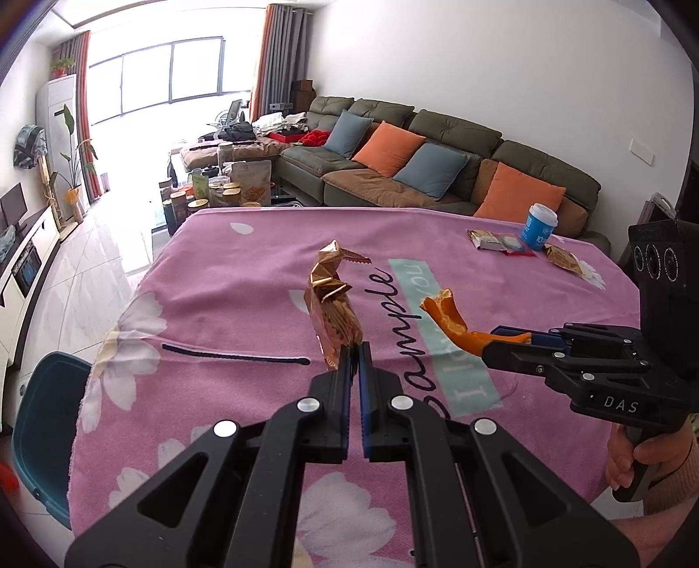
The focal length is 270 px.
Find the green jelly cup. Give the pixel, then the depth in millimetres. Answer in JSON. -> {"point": null, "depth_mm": null}
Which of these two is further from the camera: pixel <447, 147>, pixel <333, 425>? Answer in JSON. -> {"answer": "pixel <447, 147>"}
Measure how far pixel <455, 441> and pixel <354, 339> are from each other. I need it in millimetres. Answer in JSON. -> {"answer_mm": 69}
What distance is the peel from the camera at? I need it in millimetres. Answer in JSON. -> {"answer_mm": 166}
